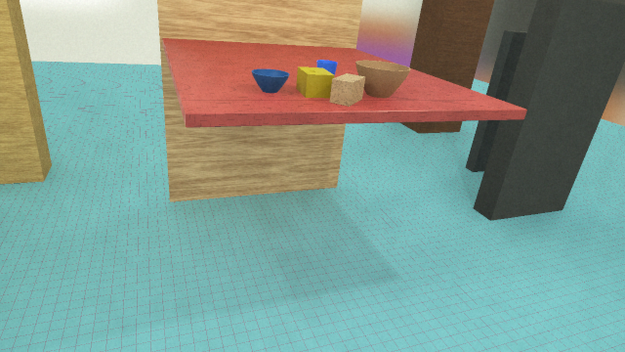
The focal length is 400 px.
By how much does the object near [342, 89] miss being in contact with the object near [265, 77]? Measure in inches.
4.4
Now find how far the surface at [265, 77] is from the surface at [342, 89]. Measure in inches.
7.2
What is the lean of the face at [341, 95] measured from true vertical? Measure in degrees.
0
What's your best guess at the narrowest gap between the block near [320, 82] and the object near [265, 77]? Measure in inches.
1.2
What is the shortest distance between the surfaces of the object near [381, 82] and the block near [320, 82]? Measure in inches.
3.1
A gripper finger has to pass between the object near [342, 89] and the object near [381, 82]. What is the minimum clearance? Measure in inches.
0.7
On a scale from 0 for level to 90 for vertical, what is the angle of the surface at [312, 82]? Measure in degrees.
90
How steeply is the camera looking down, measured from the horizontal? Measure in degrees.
25
